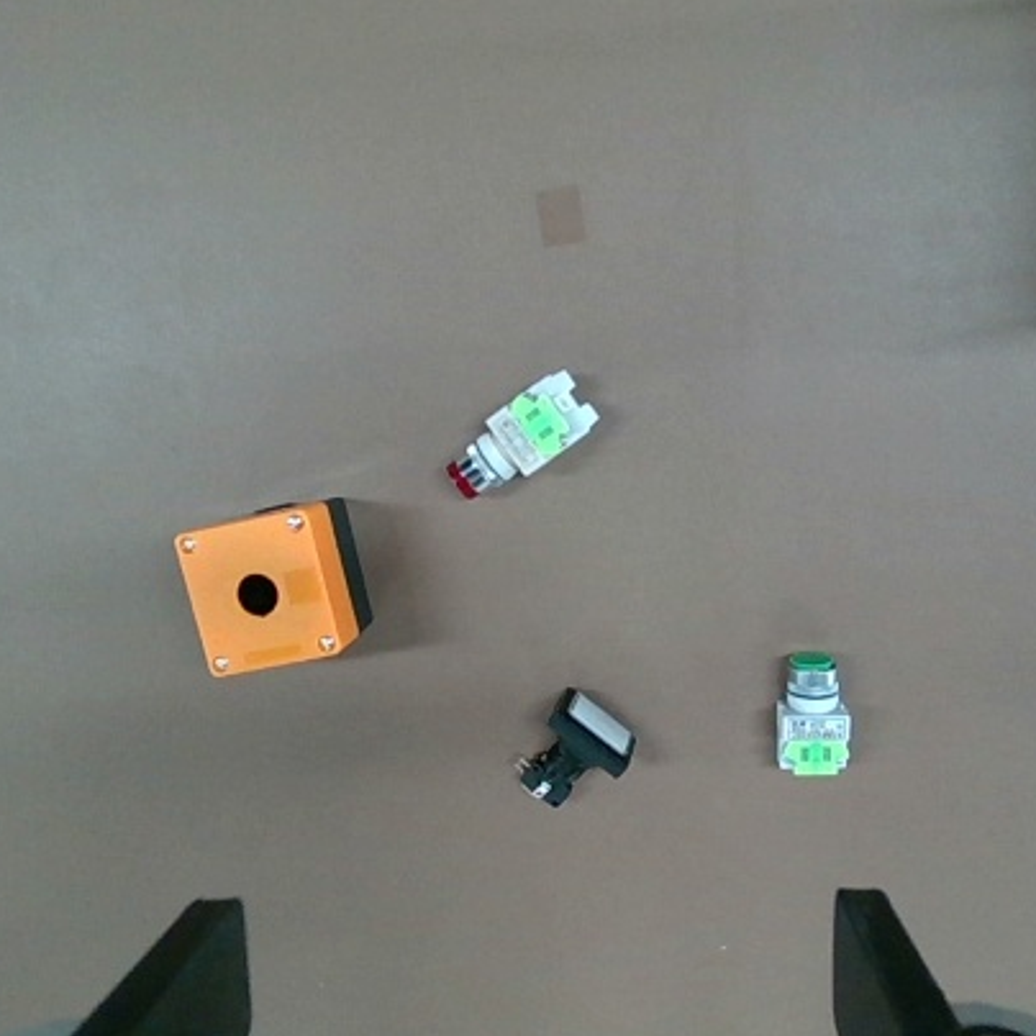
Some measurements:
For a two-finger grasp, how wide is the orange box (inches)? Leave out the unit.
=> 3.4
